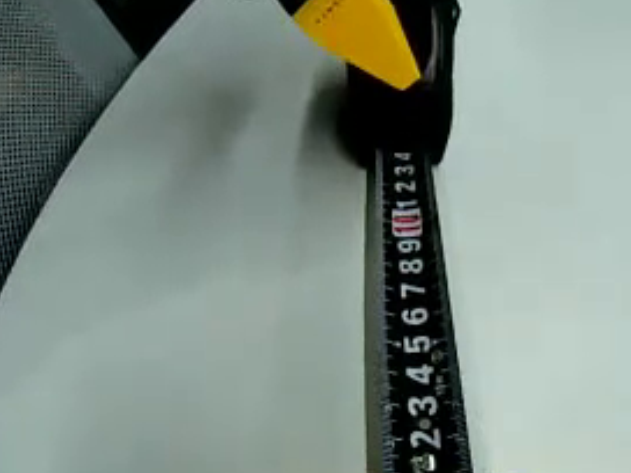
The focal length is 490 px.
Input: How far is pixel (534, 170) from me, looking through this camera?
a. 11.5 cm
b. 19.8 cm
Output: b. 19.8 cm
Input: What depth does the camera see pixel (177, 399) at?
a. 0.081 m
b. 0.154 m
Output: b. 0.154 m
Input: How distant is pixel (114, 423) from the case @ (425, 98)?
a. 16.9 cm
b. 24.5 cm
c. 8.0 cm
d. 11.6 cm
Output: a. 16.9 cm
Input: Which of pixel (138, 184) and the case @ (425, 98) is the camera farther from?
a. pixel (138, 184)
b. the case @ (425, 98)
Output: a. pixel (138, 184)
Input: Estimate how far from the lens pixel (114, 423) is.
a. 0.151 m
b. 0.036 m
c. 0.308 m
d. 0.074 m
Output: a. 0.151 m
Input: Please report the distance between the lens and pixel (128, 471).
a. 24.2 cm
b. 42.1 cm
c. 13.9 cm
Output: c. 13.9 cm
